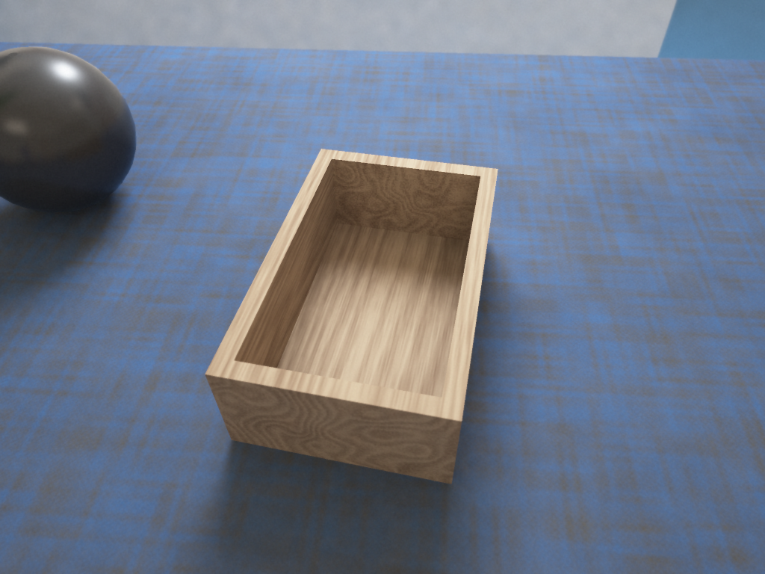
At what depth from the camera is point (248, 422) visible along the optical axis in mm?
172

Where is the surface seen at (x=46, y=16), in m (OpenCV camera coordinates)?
(-0.393, -0.317, 0.684)

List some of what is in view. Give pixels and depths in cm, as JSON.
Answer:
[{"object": "ball", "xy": [60, 131], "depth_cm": 21.9}]

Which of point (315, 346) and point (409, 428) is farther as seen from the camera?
point (315, 346)

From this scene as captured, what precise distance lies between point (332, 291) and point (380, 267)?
0.022m

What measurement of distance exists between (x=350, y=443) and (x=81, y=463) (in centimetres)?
8.4

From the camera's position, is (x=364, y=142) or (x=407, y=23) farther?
(x=407, y=23)

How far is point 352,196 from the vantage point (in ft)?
0.777

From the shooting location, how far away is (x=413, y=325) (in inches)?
8.26

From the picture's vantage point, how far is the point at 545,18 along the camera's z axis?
2.095 ft

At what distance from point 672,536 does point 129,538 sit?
150 millimetres

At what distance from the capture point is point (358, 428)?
0.160m

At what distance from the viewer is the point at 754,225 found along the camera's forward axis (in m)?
0.249

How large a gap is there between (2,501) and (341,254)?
0.138 m

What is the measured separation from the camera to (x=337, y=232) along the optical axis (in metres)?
0.245

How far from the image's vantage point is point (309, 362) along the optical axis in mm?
199

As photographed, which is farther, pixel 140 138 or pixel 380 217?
pixel 140 138

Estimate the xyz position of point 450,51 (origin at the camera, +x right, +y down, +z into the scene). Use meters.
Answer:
(0.079, -0.271, 0.674)
